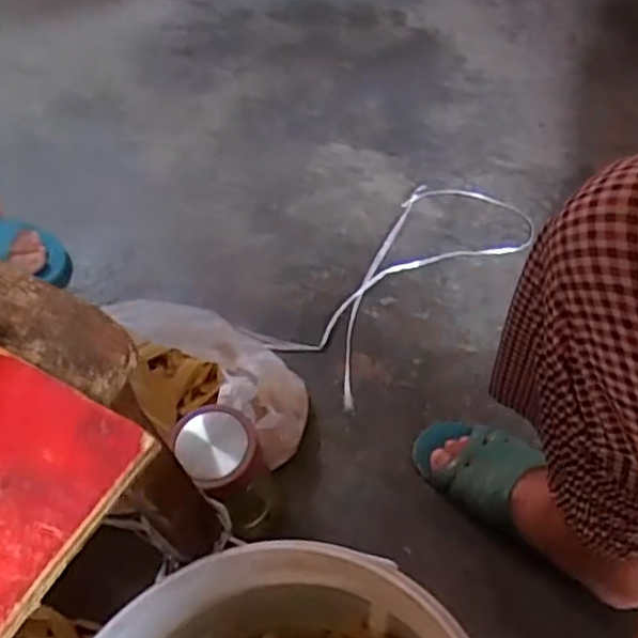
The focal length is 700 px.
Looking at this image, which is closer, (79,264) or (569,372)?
(569,372)

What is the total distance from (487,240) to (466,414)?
0.239m

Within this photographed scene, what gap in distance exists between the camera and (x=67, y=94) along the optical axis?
3.385 feet

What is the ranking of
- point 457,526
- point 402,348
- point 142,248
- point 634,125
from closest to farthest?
point 457,526
point 402,348
point 142,248
point 634,125

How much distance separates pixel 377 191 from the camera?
3.030 feet

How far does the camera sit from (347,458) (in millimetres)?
721

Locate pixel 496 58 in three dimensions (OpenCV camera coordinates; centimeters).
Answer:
(27.4, -40.3, 104.9)

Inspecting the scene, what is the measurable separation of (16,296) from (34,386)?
0.056 m

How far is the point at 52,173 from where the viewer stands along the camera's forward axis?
37.61 inches

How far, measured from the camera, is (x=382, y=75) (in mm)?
1013

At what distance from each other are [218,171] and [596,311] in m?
0.665

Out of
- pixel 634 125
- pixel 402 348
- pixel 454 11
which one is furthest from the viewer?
pixel 454 11

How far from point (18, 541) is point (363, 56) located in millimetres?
937

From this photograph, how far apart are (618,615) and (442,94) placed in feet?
2.334

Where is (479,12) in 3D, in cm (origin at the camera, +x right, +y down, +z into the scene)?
(26.2, -50.2, 111.1)

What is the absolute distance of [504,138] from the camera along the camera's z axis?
0.952 metres

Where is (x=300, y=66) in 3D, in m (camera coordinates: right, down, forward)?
(-0.026, -0.375, 1.036)

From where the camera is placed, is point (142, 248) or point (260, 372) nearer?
point (260, 372)

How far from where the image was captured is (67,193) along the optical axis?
3.068ft

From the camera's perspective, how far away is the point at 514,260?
0.835 metres

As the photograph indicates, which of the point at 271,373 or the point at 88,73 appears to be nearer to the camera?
the point at 271,373

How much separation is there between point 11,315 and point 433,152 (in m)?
0.731

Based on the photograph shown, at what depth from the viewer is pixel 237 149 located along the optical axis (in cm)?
95.3
